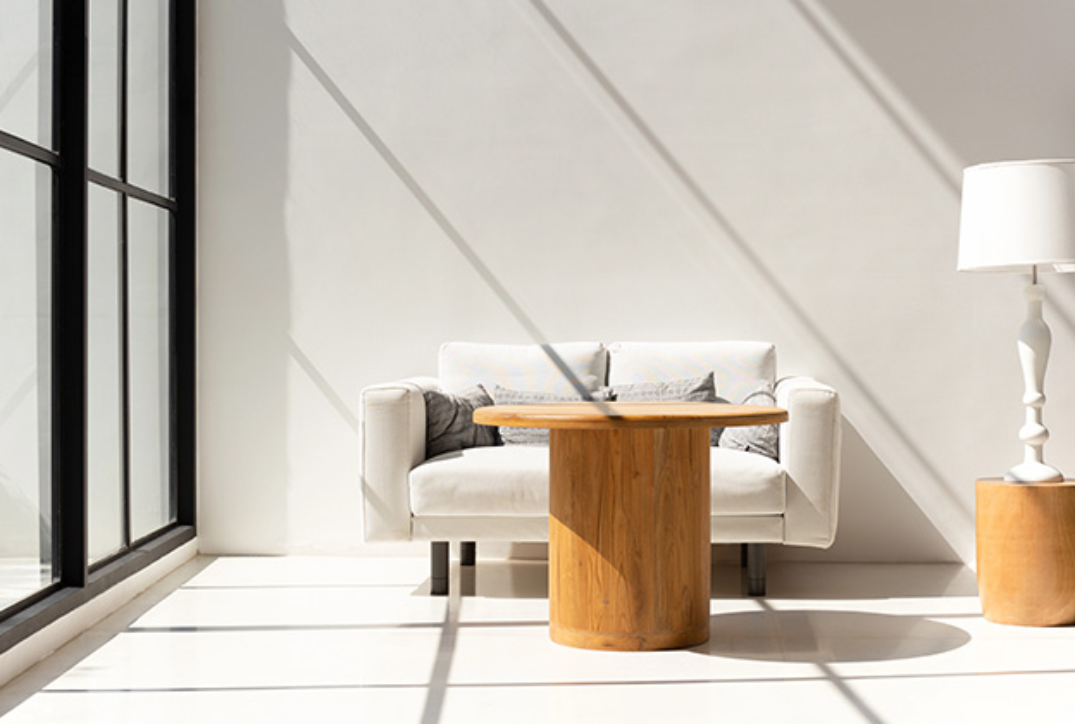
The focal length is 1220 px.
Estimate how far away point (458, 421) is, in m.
4.359
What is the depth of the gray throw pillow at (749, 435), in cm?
430.9
